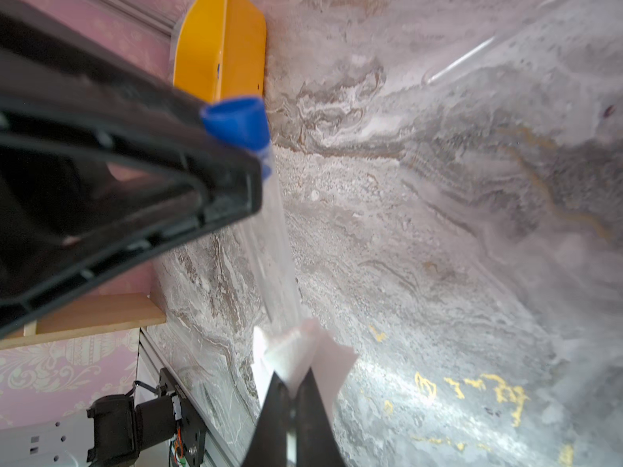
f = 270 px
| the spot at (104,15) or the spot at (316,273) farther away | The spot at (104,15) |
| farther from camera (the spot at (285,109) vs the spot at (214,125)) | The spot at (285,109) |
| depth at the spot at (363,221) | 8.8 inches |
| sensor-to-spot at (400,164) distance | 8.0 inches |
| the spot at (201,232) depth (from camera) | 2.7 inches |
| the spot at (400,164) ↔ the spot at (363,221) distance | 1.9 inches |
